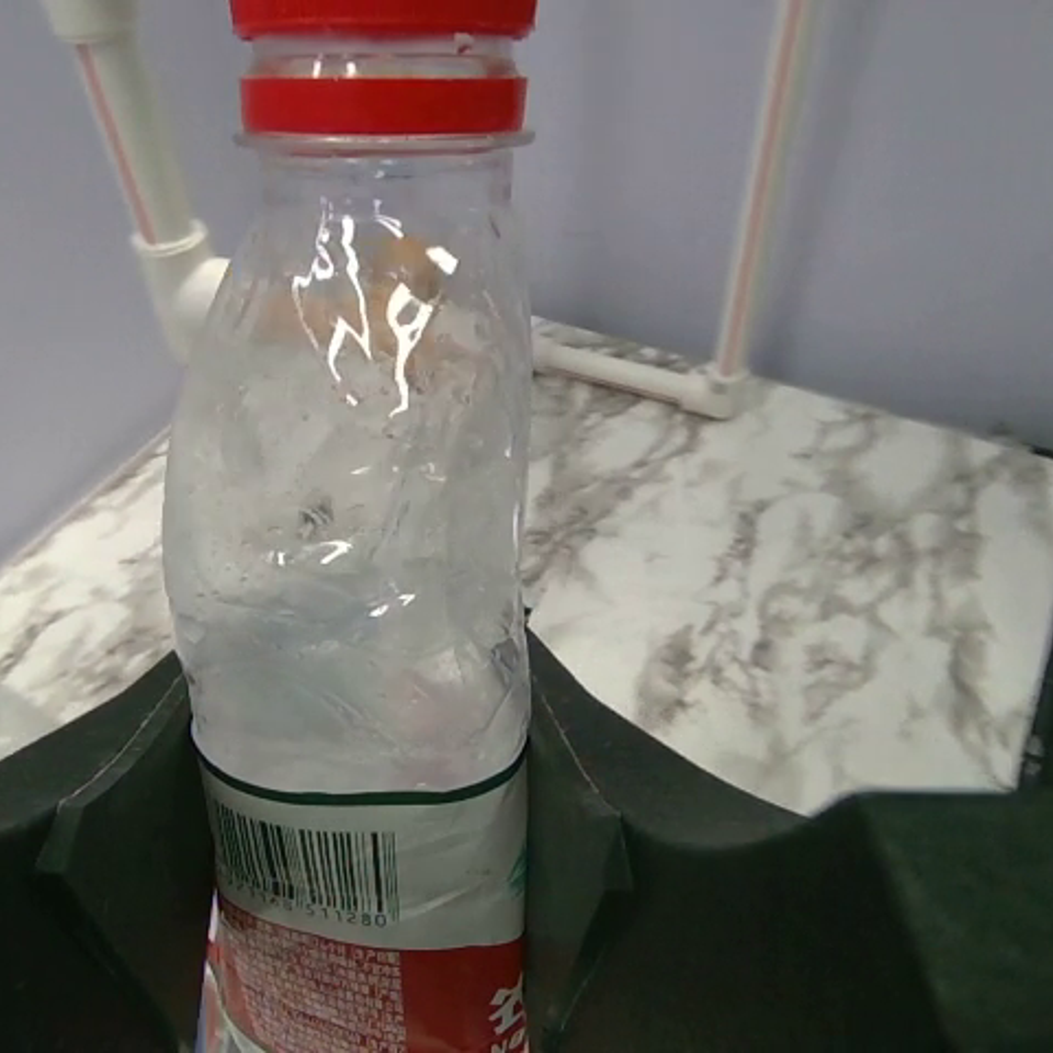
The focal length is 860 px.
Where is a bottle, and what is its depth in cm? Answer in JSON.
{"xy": [347, 461], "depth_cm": 9.5}
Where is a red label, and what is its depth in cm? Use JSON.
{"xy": [303, 992], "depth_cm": 10.8}
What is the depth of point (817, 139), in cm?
67.6
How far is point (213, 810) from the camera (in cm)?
11.0
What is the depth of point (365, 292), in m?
0.093
